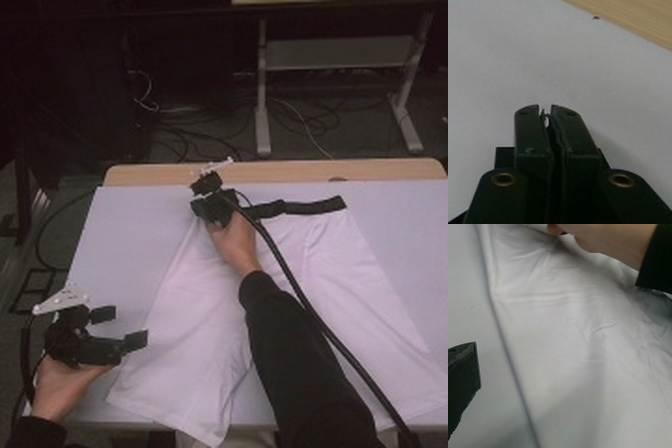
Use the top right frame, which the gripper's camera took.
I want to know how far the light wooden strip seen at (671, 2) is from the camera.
22.5 cm
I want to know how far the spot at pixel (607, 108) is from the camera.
14.9 cm
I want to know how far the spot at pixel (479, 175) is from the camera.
12.6 cm
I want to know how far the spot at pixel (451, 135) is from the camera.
13.5 cm
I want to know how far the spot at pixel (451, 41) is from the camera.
16.6 cm
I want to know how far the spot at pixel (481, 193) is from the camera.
6.5 cm
